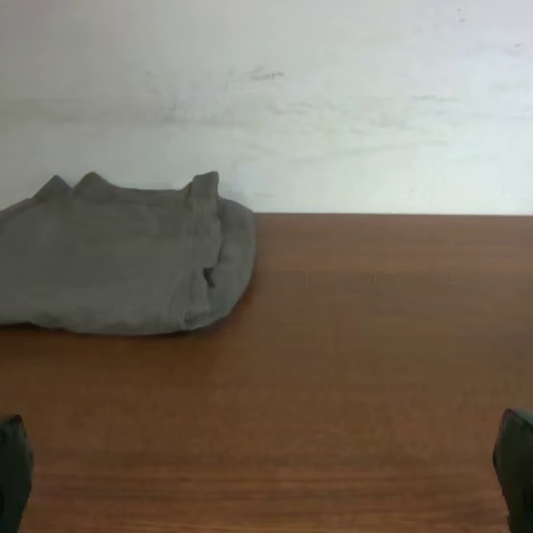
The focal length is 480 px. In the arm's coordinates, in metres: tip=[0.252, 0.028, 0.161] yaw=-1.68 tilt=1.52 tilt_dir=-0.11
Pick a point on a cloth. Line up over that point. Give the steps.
Cloth: pixel (108, 259)
Going straight down, the gripper lands: below the picture
Error right in the picture ≈ -0.155 m
Error up in the picture ≈ 0.346 m
Picture right, in the arm's axes = (cos(yaw), sin(yaw)) = (cos(-1.68), sin(-1.68)) = (-0.109, -0.994)
Picture up, in the arm's axes = (-sin(yaw), cos(yaw)) = (0.994, -0.109)
Move = error right · picture right + error up · picture up = -0.155 · (-0.109, -0.994) + 0.346 · (0.994, -0.109) = (0.361, 0.116) m
New position = tip + move = (0.252, 0.028) + (0.361, 0.116) = (0.613, 0.144) m
Distance to move = √(0.361² + 0.116²) = 0.379 m
Lined up already (within 0.02 m)? 0.379 ≥ 0.02, so no
